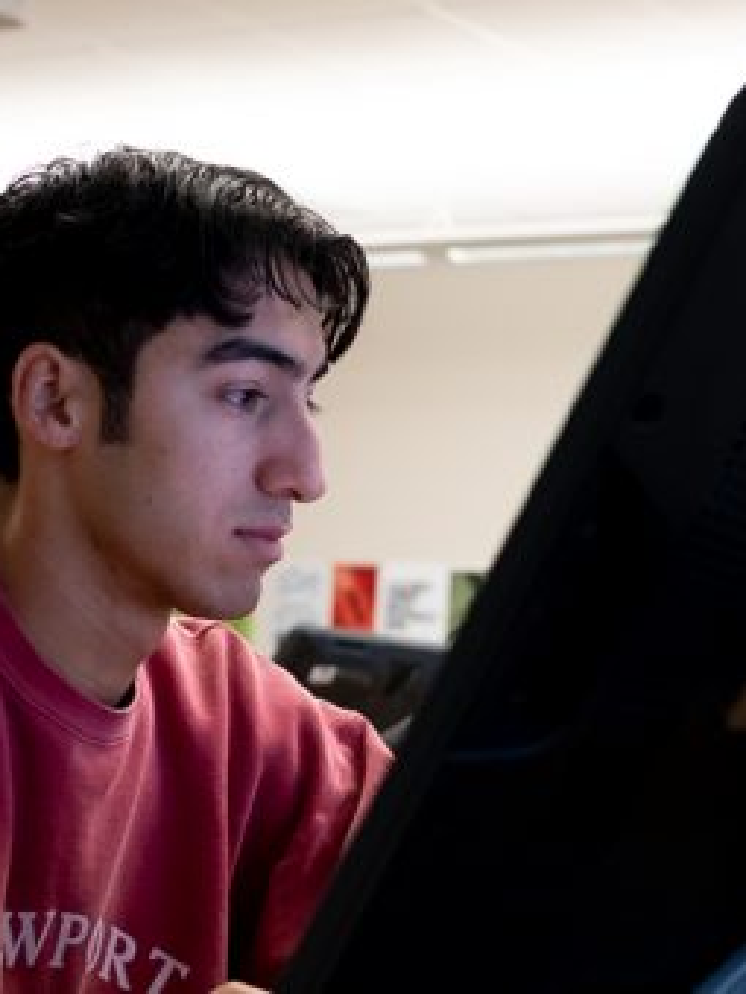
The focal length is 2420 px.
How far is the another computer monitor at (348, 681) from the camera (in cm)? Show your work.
Edge pixels: (284, 634), (416, 709)
Actual size ~ 19.5 cm
Size in pixels = sqrt((416 - 284)**2 + (709 - 634)**2) = 152 px
Depth = focal length * actual size / size in pixels = 2420 * 19.5 / 152 = 310.5 cm
